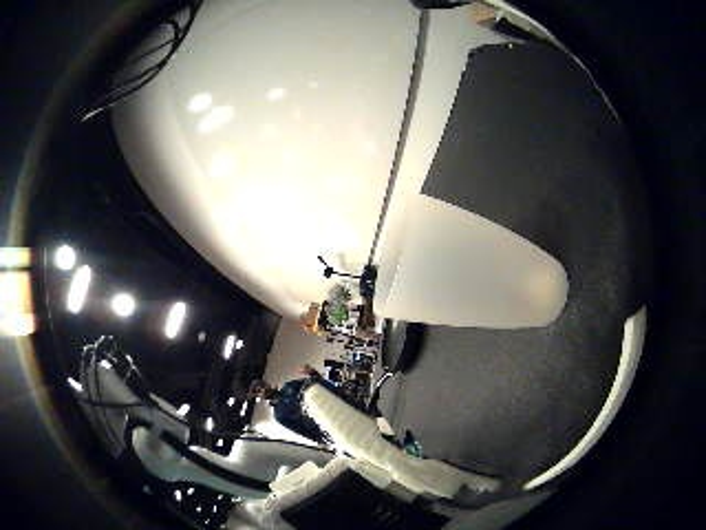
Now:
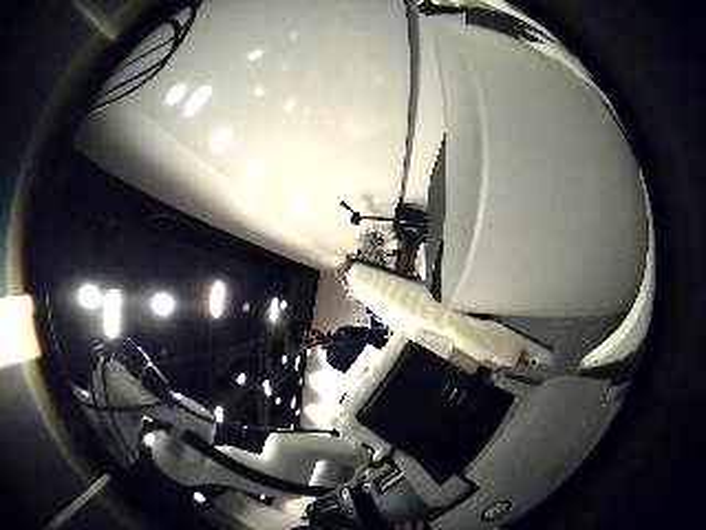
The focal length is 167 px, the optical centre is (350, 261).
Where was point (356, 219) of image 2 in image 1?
[328, 273]
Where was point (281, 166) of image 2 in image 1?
[273, 214]
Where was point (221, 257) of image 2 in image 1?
[189, 277]
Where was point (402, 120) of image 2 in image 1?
[379, 201]
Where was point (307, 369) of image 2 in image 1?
[254, 417]
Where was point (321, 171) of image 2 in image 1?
[306, 226]
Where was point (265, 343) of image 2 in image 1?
[214, 379]
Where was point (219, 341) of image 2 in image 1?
[168, 363]
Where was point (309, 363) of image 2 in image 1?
[257, 411]
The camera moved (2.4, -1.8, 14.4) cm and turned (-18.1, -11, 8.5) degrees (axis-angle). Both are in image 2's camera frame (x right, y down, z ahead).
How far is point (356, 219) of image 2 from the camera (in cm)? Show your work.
In image 1: (328, 273)
Lens distortion: small
Without the rotation = (328, 273) rotated by (18.1, 11, -8.5) degrees = (358, 220)
Parallax in x = 358 - 356 = 2 px, too small to triangulate
Depth by eye ~ 132.8 cm
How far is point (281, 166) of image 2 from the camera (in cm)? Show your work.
In image 1: (273, 214)
Lens distortion: too large to triangulate
Depth by eye ~ 98.1 cm
